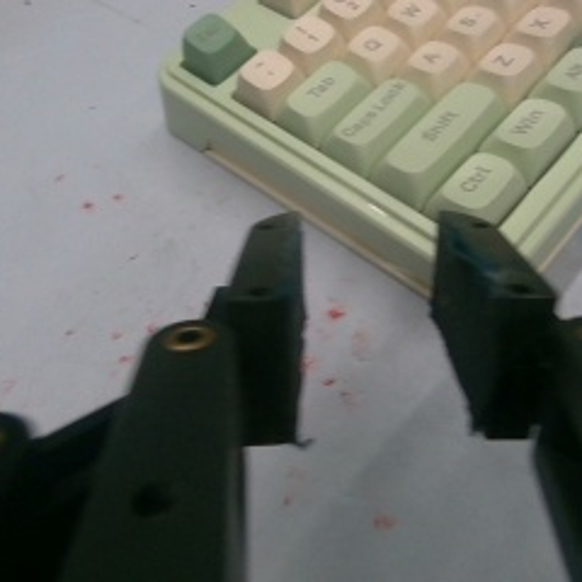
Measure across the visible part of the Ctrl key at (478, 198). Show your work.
Actual size ~ 1.7 cm
Edge pixels: (451, 175), (503, 219)
Size in the image = sqrt((503 - 451)**2 + (219 - 175)**2) = 68 px
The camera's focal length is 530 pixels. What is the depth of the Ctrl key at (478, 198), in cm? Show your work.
Depth = focal length * actual size / size in the image = 530 * 1.7 / 68 = 13.2 cm
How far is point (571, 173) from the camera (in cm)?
13.7
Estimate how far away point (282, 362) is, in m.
0.083
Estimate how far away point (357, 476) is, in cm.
13.2
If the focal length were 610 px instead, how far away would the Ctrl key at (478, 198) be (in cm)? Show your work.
Depth = focal length * actual size / size in the image = 610 * 1.7 / 68 = 15.2 cm
